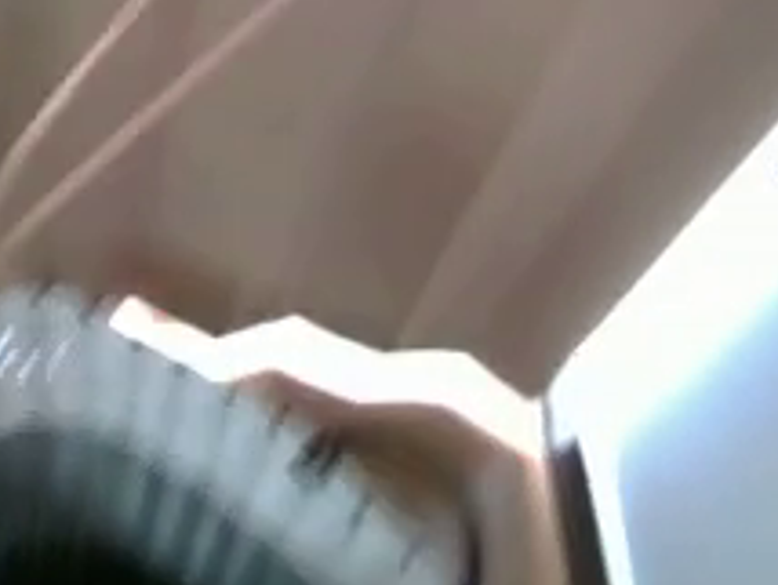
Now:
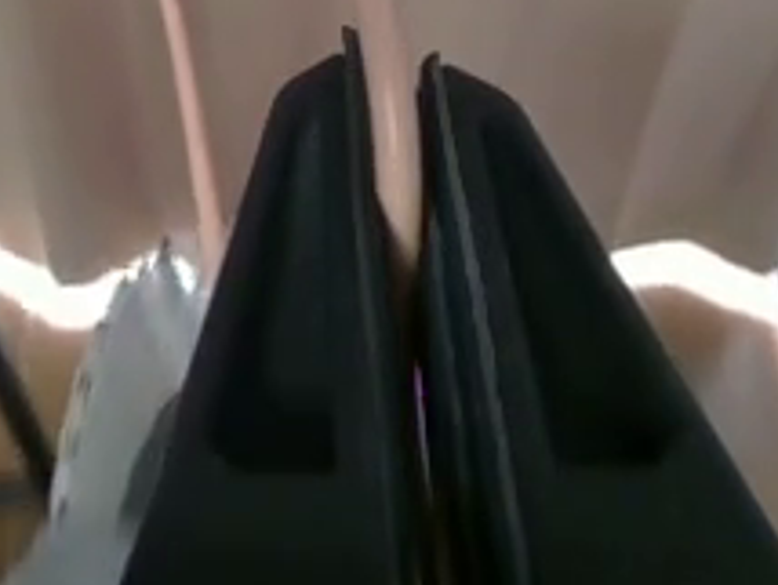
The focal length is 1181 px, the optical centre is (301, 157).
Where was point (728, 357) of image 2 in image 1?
[482, 480]
